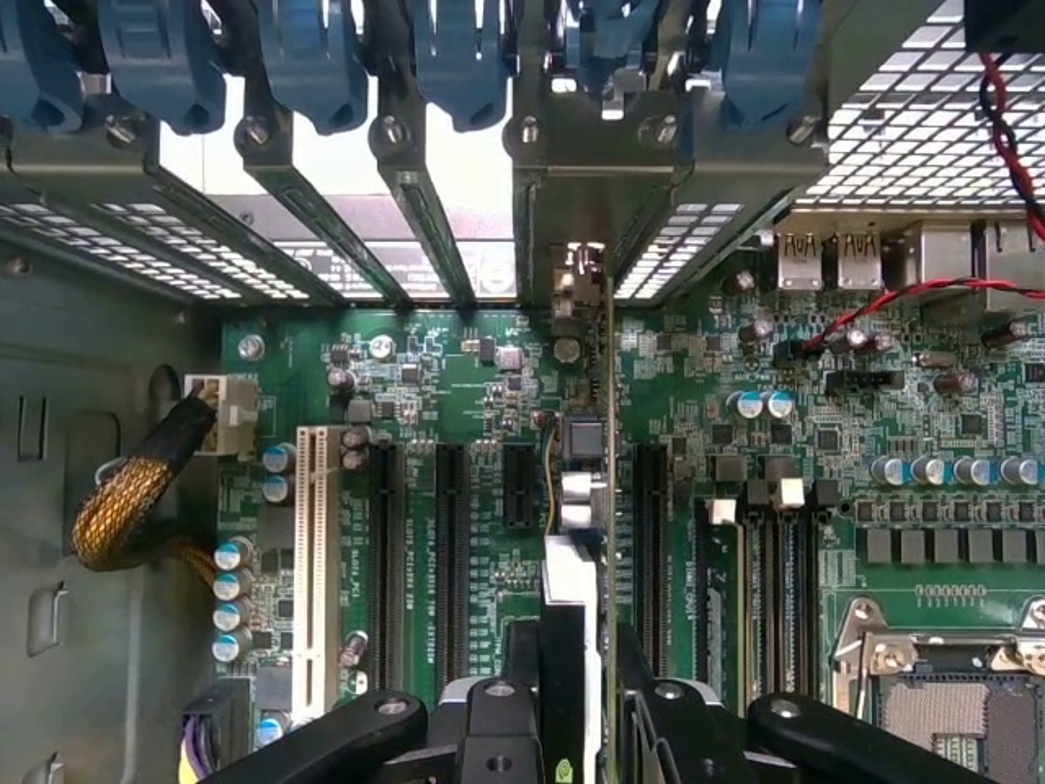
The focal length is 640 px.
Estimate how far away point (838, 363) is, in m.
0.204
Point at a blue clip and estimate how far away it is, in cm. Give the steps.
Position in the image: (456, 66)
Edges: (416, 68), (509, 59)
Size in the image = √((509 − 416)² + (68 − 59)²) = 93 px
True size ≈ 1.3 cm
Depth = focal length × true size ÷ size in the image = 640 × 1.3 ÷ 93 = 8.9 cm
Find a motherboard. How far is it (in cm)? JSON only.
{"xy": [409, 392], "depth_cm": 20.4}
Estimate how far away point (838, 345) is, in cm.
19.9
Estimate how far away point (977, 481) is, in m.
0.193
